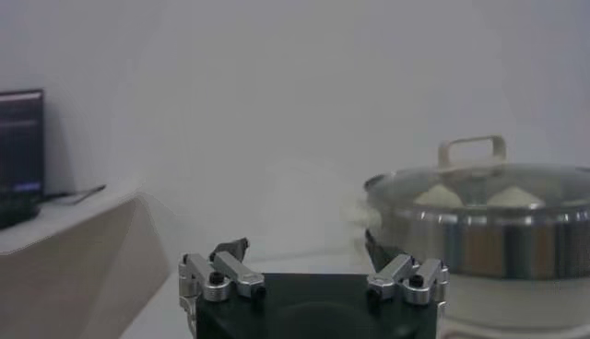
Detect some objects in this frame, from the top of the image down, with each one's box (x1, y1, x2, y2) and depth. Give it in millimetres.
black laptop: [0, 89, 44, 228], 673 mm
silver steamer pot: [365, 135, 590, 338], 294 mm
black cable: [42, 185, 106, 205], 675 mm

